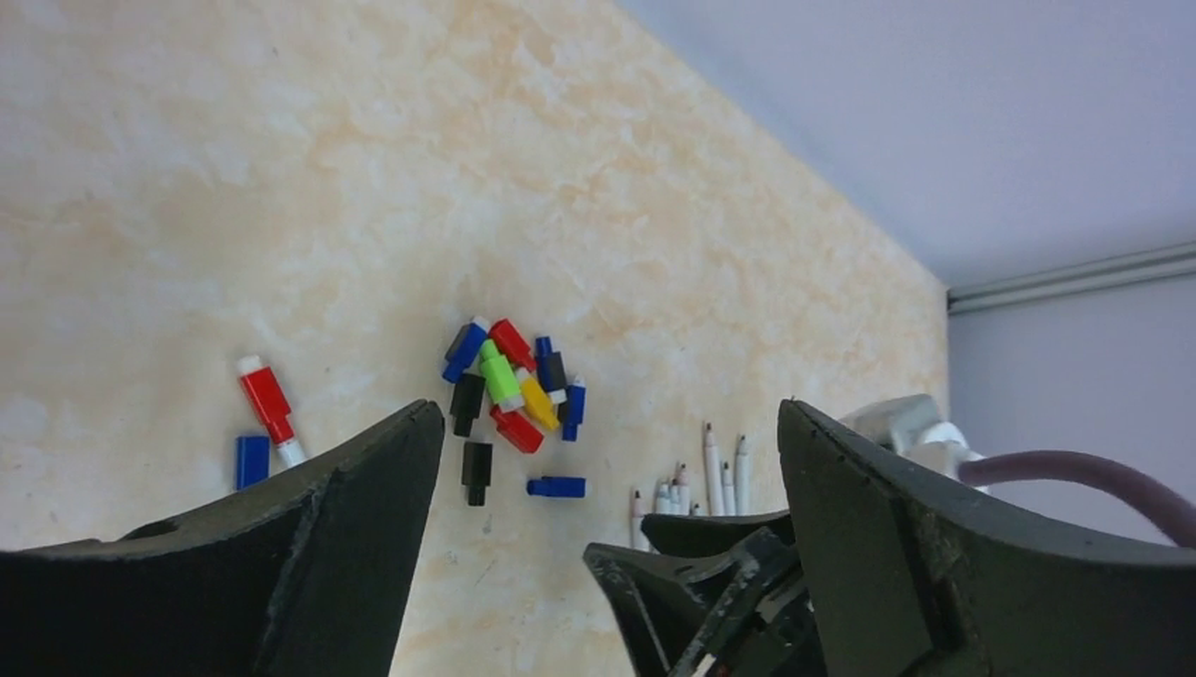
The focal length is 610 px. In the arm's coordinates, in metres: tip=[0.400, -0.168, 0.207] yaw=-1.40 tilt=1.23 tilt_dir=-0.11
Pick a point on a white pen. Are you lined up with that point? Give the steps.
White pen: pixel (708, 436)
Spot straight below the gripper: (357, 458)
Offset right in the image: about 0.250 m
Offset up in the image: about 0.028 m
Image right, in the arm's axes = (cos(yaw), sin(yaw)) = (cos(-1.40), sin(-1.40)) = (0.170, -0.985)
Image up, in the arm's axes = (-sin(yaw), cos(yaw)) = (0.985, 0.170)
Move = offset right * image right + offset up * image up = 0.250 * (0.170, -0.985) + 0.028 * (0.985, 0.170) = (0.070, -0.241) m
New position = tip + move = (0.400, -0.168) + (0.070, -0.241) = (0.470, -0.409) m
Distance to move = sqrt(0.070^2 + (-0.241)^2) = 0.251 m
Lined up (within 0.02 m)? 0.251 >= 0.02, so no
